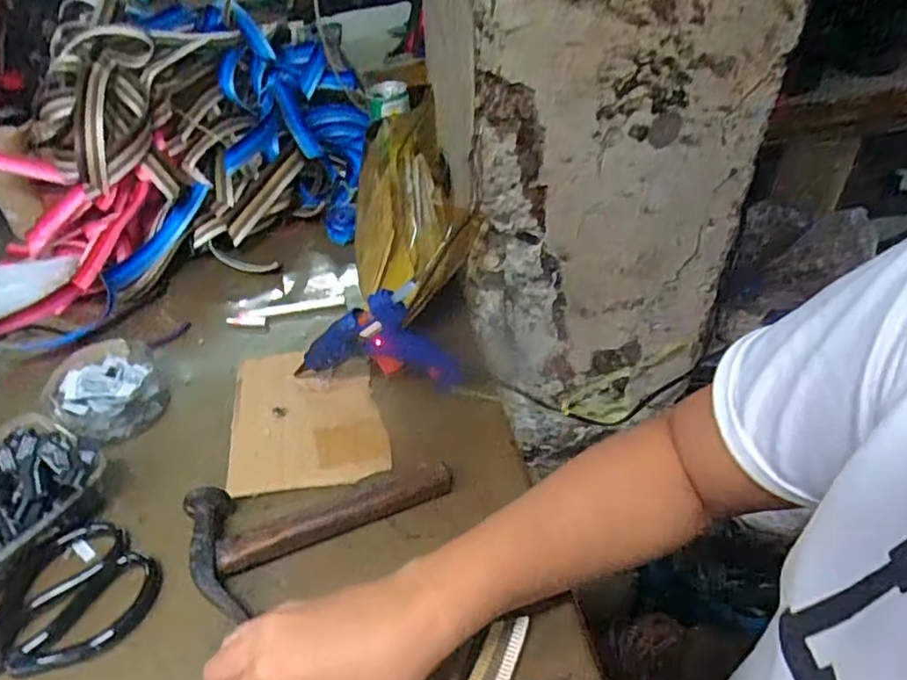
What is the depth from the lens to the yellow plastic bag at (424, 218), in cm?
62.0
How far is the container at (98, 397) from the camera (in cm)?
55.2
